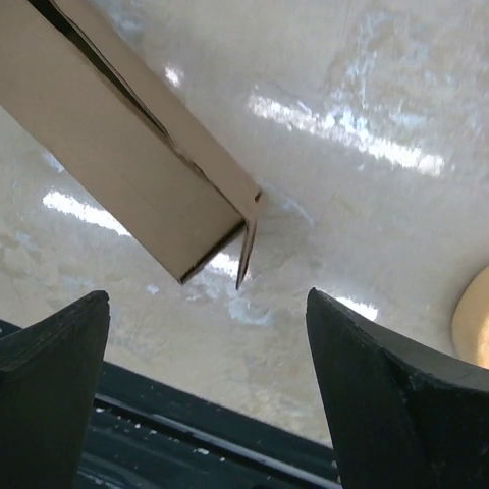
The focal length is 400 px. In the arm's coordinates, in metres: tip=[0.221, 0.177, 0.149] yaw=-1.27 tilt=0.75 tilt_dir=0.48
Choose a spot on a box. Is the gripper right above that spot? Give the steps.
Box: at (51, 58)
Going straight down, the gripper lands at: (240, 248)
Error right in the picture ≈ -0.078 m
Error up in the picture ≈ 0.101 m
Picture right, in the arm's axes = (cos(yaw), sin(yaw)) = (cos(-1.27), sin(-1.27)) = (0.296, -0.955)
Picture up, in the arm's axes = (-sin(yaw), cos(yaw)) = (0.955, 0.296)
Move = error right × picture right + error up × picture up = -0.078 × (0.296, -0.955) + 0.101 × (0.955, 0.296) = (0.073, 0.104) m
New position = tip + move = (0.221, 0.177) + (0.073, 0.104) = (0.294, 0.281) m
Length of the move = √(0.073² + 0.104²) = 0.127 m
Lined up (within 0.02 m)? 0.127 ≥ 0.02, so no
